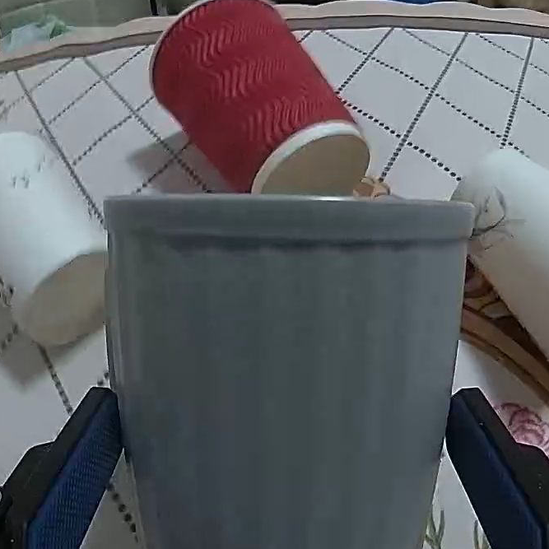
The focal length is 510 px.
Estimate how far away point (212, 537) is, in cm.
9.0
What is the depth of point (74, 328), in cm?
20.9
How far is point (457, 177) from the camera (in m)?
0.275
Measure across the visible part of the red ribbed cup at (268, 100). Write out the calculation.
Real size: about 7.2 cm
Opposite edges: (199, 151), (317, 65)
Size in pixels = sqrt((317 - 199)^2 + (151 - 65)^2) = 146 px
